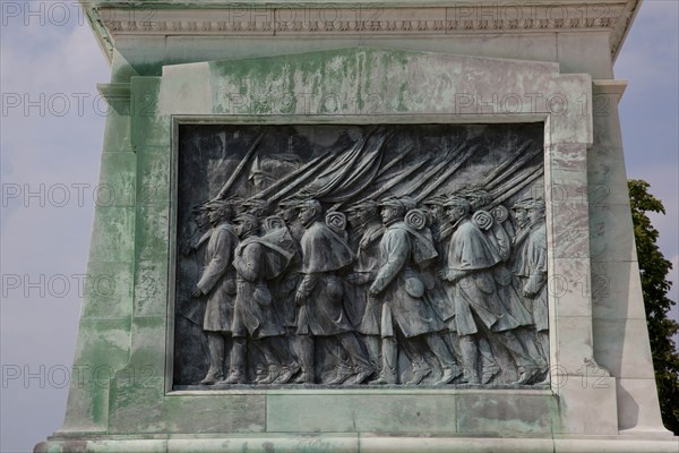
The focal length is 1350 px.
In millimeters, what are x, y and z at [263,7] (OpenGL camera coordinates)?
(-826, 2369, -14586)

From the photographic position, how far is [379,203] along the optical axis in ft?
47.0

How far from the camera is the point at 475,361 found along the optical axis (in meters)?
14.0

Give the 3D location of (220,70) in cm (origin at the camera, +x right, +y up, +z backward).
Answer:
(-128, 167, -1448)

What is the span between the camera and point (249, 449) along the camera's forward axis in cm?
1353

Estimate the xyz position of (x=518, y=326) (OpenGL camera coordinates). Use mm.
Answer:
(1868, -1043, -14047)

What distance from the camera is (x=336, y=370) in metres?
14.1

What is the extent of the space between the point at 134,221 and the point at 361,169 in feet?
8.17

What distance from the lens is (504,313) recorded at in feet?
46.2

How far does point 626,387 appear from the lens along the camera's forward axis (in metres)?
13.9

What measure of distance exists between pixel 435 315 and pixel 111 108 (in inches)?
165

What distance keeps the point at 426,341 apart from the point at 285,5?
12.9 ft

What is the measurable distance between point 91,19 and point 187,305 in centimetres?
371

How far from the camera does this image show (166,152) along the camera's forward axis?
14328 mm

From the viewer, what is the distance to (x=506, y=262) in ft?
46.6

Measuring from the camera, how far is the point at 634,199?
87.8 ft

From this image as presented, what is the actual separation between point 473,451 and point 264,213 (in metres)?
3.31

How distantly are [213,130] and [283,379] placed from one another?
2.79 meters
